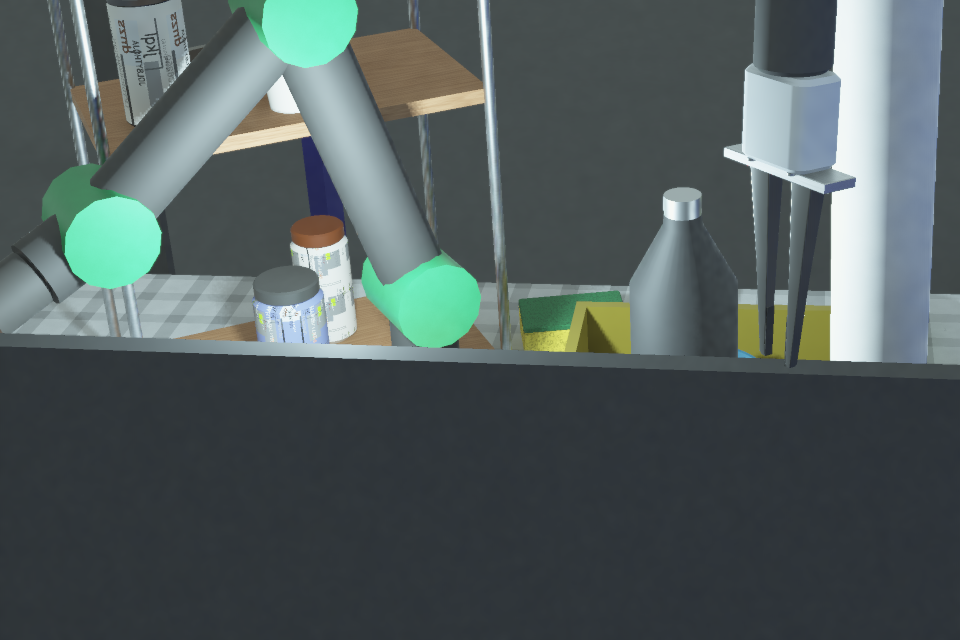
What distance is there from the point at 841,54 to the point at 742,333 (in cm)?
56.6

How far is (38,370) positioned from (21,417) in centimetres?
4.6

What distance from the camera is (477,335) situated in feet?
5.796

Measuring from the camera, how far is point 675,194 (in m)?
1.318

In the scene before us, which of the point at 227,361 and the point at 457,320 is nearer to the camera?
the point at 227,361

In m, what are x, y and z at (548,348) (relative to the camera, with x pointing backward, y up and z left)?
(-1.737, -0.030, -0.072)

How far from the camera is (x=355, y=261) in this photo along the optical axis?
410.8 centimetres

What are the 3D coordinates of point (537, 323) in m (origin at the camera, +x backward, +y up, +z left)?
(-1.733, -0.004, -0.060)

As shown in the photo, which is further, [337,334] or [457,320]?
[337,334]

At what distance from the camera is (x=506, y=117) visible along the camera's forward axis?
194.69 inches

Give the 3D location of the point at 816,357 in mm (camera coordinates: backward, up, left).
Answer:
(-1659, -37, -336)

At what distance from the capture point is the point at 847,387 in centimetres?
109.4

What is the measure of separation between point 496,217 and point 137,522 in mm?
524

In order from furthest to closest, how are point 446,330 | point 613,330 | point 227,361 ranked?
point 613,330 > point 446,330 > point 227,361

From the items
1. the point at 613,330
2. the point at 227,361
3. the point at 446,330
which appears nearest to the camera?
the point at 227,361

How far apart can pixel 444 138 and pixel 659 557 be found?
146.14 inches

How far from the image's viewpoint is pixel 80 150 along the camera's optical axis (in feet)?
5.507

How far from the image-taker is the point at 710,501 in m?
1.155

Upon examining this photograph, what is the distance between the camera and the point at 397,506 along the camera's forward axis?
1.207 meters

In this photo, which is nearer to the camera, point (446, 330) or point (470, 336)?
point (446, 330)

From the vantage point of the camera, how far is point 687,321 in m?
1.319

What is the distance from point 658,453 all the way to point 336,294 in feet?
2.188

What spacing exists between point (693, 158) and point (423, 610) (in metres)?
3.438
